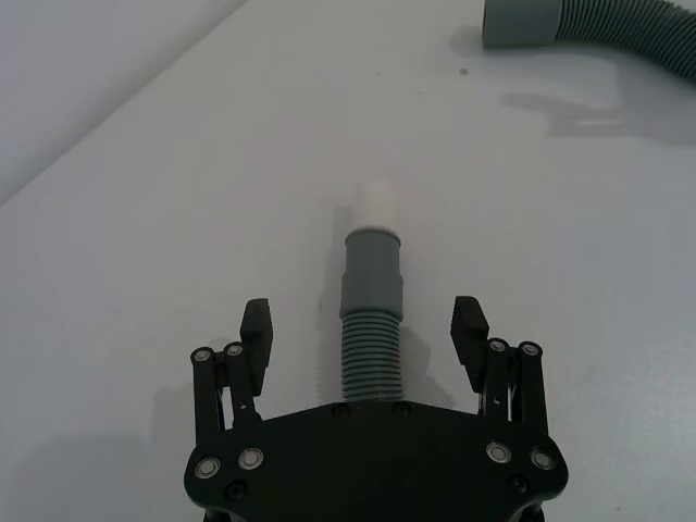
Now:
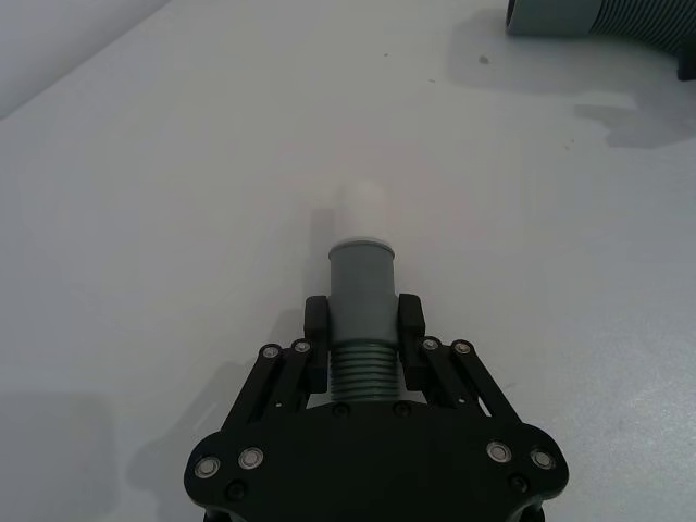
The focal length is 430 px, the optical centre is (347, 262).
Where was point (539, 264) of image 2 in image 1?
[516, 244]
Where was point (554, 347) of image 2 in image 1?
[530, 314]
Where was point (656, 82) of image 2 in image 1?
[625, 77]
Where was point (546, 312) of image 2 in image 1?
[522, 285]
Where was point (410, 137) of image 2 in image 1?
[399, 144]
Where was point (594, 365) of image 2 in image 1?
[567, 328]
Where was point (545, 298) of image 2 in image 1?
[521, 273]
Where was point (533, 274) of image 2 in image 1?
[510, 253]
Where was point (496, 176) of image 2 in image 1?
[476, 172]
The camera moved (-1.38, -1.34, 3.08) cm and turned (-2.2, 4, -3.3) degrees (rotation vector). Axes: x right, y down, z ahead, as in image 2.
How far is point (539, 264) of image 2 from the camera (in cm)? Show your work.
Same point in image 1: (516, 244)
Lens distortion: small
Without the rotation = (516, 244) rotated by (2.2, -4, 3.3) degrees = (484, 237)
Parallax in x = 484 - 539 = -55 px
Pixels from centre = 484 - 347 = 137 px
Depth = (focal length * move right - pixels from centre * move ahead) / parallax = (430 * (-1.38) - 137 * 3.08) / (-55) = (-593.4 - 421.96) / (-55) = -1015.36 / (-55) = 18.5 cm
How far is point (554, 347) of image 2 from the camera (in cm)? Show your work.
Same point in image 1: (530, 314)
Lens distortion: small
Without the rotation = (530, 314) rotated by (2.2, -4, 3.3) degrees = (492, 305)
Parallax in x = 492 - 554 = -62 px
Pixels from centre = 492 - 347 = 145 px
Depth = (focal length * move right - pixels from centre * move ahead) / parallax = (430 * (-1.38) - 145 * 3.08) / (-62) = (-593.4 - 446.6) / (-62) = -1040 / (-62) = 16.8 cm
